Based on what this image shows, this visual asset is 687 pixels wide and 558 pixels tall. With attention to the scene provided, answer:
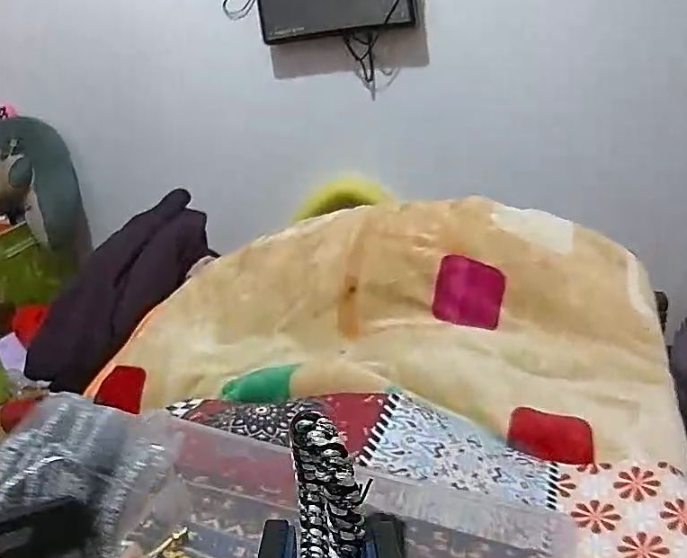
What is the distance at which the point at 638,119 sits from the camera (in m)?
1.264

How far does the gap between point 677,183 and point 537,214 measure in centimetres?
83.8

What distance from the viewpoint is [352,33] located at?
53.85 inches

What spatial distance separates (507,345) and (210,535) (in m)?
0.405

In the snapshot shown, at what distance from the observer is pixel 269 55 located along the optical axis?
4.753ft

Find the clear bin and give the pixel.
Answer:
(482, 530)

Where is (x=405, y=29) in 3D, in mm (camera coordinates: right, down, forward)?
(160, -658, 1340)

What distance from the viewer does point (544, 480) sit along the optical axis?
432 millimetres

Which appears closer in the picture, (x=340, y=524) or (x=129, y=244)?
(x=340, y=524)

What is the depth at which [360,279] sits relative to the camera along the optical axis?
703 mm

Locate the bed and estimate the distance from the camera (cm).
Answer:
(680, 557), 31.8 cm

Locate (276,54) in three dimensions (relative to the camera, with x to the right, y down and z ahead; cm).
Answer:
(-17.4, -62.9, 144.4)

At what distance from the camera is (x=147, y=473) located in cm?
17.1

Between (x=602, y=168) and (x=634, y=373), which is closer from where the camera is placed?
(x=634, y=373)

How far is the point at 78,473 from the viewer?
0.528 ft

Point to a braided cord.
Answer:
(329,530)

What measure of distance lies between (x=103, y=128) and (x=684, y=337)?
5.899 feet

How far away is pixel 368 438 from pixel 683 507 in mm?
277

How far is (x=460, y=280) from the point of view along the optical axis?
67.4 cm

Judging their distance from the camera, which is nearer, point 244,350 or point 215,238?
point 244,350
